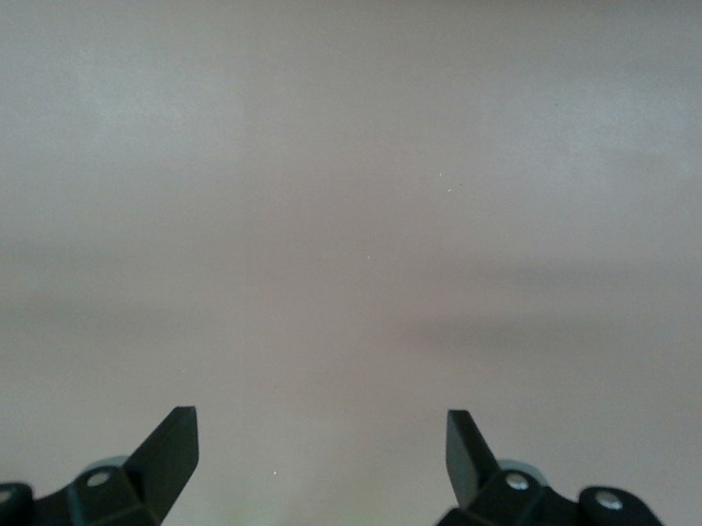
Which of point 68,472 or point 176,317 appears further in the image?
point 68,472

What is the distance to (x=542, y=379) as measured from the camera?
59.7cm

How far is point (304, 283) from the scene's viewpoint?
0.563 m

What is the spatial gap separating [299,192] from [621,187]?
0.413 m

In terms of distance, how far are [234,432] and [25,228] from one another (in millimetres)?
388

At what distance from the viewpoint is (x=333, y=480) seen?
24.74 inches

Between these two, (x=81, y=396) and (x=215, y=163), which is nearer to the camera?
(x=215, y=163)

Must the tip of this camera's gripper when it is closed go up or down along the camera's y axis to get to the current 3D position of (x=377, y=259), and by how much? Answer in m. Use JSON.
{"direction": "up", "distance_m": 0.067}

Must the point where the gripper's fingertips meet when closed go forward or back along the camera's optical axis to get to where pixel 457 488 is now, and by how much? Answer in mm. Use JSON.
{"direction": "back", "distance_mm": 29}

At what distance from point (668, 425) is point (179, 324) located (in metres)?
0.713

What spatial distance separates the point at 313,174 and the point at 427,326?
0.826 ft

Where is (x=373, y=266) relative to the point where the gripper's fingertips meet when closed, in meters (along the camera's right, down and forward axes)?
(0.037, -0.057, 0.396)

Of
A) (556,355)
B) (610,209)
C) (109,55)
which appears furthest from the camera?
(556,355)

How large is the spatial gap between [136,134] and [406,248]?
0.366m

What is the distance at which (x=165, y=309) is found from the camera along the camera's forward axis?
568 millimetres

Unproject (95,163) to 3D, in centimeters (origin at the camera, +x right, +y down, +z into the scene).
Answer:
(-32.2, -12.6, 52.6)

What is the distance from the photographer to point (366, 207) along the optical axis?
543mm

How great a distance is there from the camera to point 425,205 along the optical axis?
0.544 metres

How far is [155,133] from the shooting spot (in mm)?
520

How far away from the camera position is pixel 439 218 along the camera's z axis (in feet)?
1.796

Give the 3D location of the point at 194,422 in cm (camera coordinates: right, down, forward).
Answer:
(-6.3, 6.3, 16.8)

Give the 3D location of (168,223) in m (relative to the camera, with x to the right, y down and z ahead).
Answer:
(-0.238, -0.054, 0.544)

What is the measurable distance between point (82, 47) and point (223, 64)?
0.166m

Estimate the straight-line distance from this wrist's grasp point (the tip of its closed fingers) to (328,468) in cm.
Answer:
52.0

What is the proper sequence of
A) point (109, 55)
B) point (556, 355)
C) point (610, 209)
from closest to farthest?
point (109, 55) < point (610, 209) < point (556, 355)

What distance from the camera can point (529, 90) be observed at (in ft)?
1.692

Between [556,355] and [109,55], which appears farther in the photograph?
[556,355]
